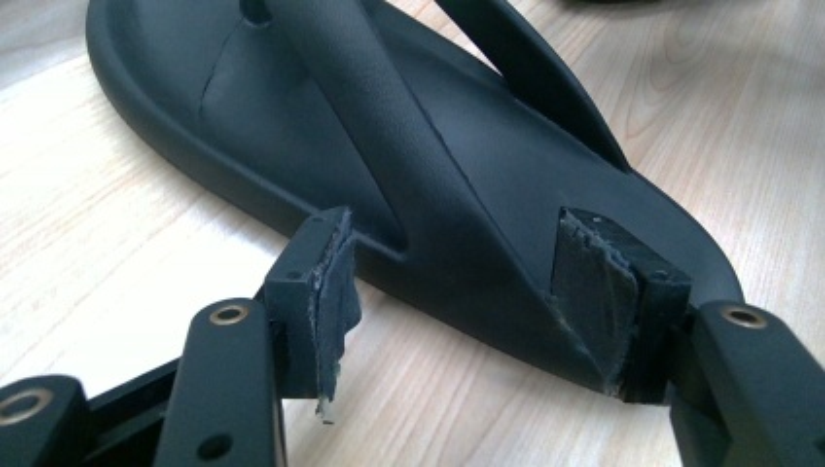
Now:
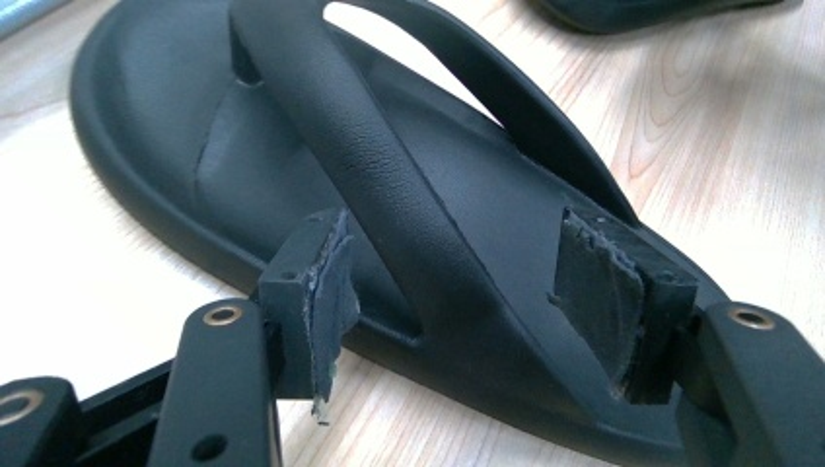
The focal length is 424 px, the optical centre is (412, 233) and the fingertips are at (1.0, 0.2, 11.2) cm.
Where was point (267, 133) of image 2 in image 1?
[273, 68]
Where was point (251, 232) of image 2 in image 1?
[253, 153]
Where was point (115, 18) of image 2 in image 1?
out of view
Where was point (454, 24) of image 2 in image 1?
out of view
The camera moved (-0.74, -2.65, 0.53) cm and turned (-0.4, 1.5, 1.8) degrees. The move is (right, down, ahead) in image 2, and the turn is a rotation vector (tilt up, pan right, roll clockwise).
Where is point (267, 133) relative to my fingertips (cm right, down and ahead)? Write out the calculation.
Same point in image 1: (273, 68)
Lens distortion: small
Corrected for the turn = (273, 68) rotated by (0.4, -1.5, -1.8) degrees = (255, 68)
Parallax in y = 68 - 133 = -65 px
Pixels from centre = 68 - 233 = -165 px
Depth = (focal length × move down - pixels from centre × move ahead) / parallax = (424 × (-2.65) - (-165) × 0.53) / (-65) = (-1123.6 - (-87.45)) / (-65) = -1036.15 / (-65) = 15.9 cm
Right of the camera = (x - centre x) × depth / focal length = (267 - 412) × 15.9 / 424 = -5.4 cm
Down from the camera = (y - centre y) × depth / focal length = (133 - 233) × 15.9 / 424 = -3.8 cm
From the fingertips = (right, down, depth) - fingertips = (-5.4, -3.8, 15.9) - (1.0, 0.2, 11.2) = (-6.4, -4.0, 4.7) cm
Is that point where the fingertips would close? no
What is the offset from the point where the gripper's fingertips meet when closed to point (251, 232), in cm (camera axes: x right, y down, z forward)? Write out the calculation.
Same point in image 1: (253, 153)
Lens distortion: small
Corrected for the turn = (253, 153) rotated by (0.4, -1.5, -1.8) degrees = (237, 154)
Parallax in y = 154 - 232 = -78 px
Pixels from centre = 154 - 233 = -79 px
Depth = (focal length × move down - pixels from centre × move ahead) / parallax = (424 × (-2.65) - (-79) × 0.53) / (-78) = (-1123.6 - (-41.87)) / (-78) = -1081.73 / (-78) = 13.9 cm
Right of the camera = (x - centre x) × depth / focal length = (251 - 412) × 13.9 / 424 = -5.3 cm
Down from the camera = (y - centre y) × depth / focal length = (232 - 233) × 13.9 / 424 = 0.0 cm
From the fingertips = (right, down, depth) - fingertips = (-5.3, 0.0, 13.9) - (1.0, 0.2, 11.2) = (-6.3, -0.2, 2.7) cm
Is that point where the fingertips would close? no
